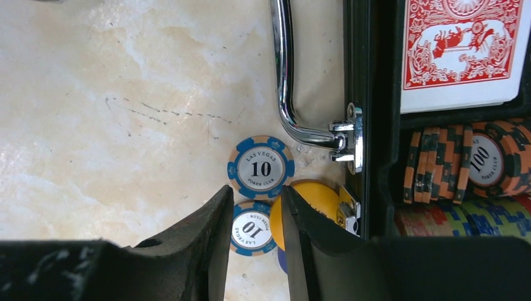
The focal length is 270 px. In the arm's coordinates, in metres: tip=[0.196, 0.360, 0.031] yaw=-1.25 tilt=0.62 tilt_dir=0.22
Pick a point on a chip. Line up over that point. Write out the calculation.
Chip: pixel (260, 165)
Spot straight below the gripper: (256, 180)
Error right in the image ≈ 0.002 m
Error up in the image ≈ 0.010 m
Image right, in the arm's axes = (cos(yaw), sin(yaw)) = (cos(-1.25), sin(-1.25)) = (0.315, -0.949)
Image up, in the arm's axes = (-sin(yaw), cos(yaw)) = (0.949, 0.315)
Move = error right · image right + error up · image up = 0.002 · (0.315, -0.949) + 0.010 · (0.949, 0.315) = (0.010, 0.001) m
New position = tip + move = (0.196, 0.360) + (0.010, 0.001) = (0.206, 0.361) m
Distance to move = √(0.010² + 0.001²) = 0.010 m
Lined up already (within 0.02 m)? 0.010 < 0.02, so yes
